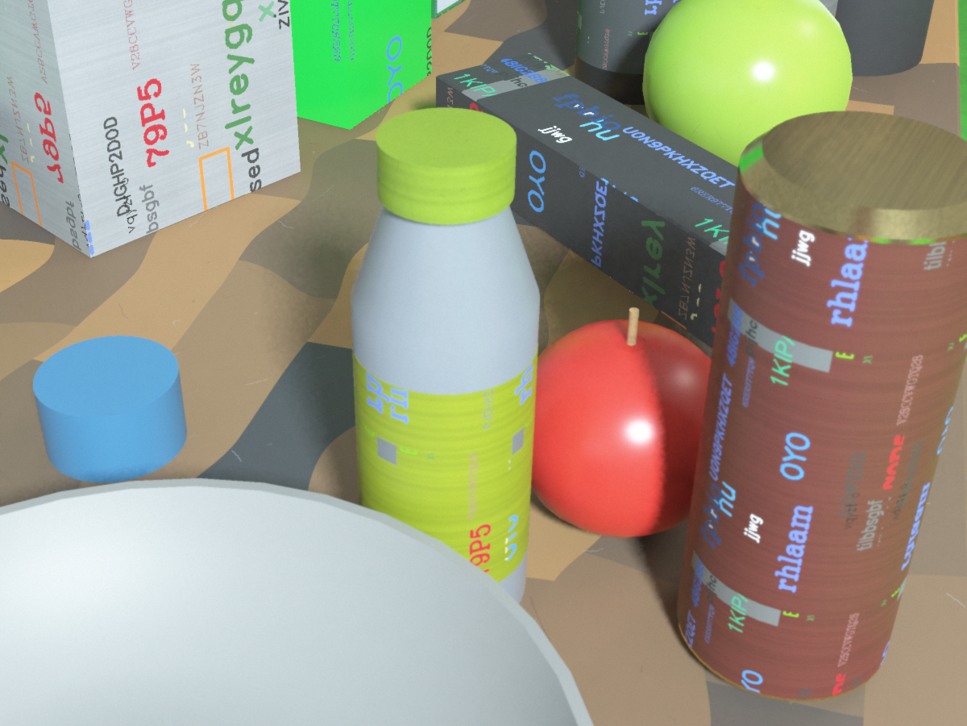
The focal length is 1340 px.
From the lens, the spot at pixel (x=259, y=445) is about 404 millimetres away.
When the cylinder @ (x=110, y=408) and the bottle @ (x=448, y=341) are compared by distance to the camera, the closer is the bottle.
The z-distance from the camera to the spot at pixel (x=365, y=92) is 590 millimetres.
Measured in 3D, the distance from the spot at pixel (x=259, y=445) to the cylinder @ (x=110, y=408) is 47 millimetres.
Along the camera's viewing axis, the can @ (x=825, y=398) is 271 millimetres out.
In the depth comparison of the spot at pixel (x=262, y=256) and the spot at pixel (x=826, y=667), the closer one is the spot at pixel (x=826, y=667).
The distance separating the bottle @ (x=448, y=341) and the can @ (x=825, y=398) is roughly 80 millimetres.
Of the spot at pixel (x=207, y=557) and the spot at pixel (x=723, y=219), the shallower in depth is the spot at pixel (x=207, y=557).
